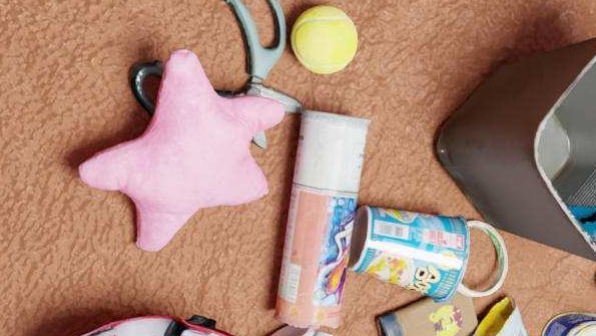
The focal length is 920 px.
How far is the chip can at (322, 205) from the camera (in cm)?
93.2
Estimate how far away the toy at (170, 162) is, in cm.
86.3
